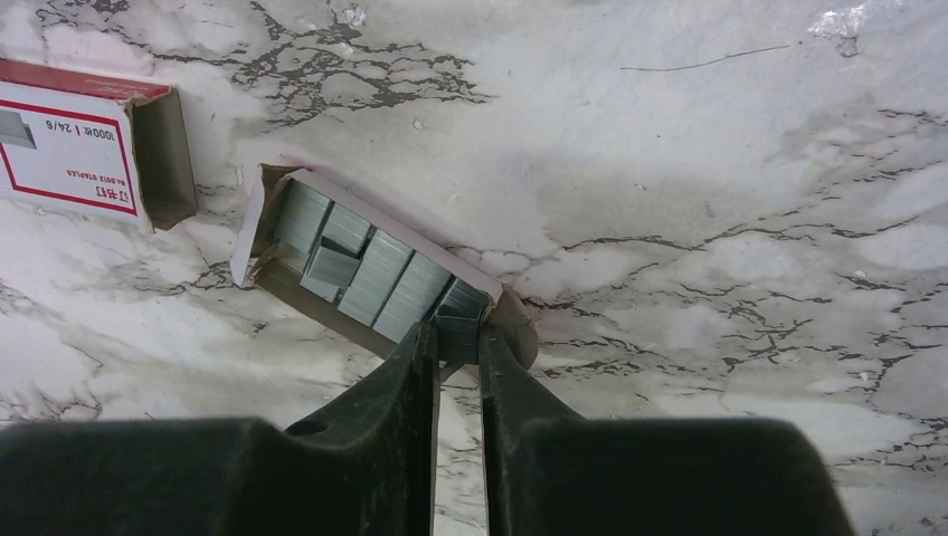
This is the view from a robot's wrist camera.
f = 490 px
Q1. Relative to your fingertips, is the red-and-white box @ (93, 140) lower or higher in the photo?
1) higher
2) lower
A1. 1

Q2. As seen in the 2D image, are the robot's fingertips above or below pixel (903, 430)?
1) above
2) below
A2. 1

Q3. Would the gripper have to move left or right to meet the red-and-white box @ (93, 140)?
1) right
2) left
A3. 2

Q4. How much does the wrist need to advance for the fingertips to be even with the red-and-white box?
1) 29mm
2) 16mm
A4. 1

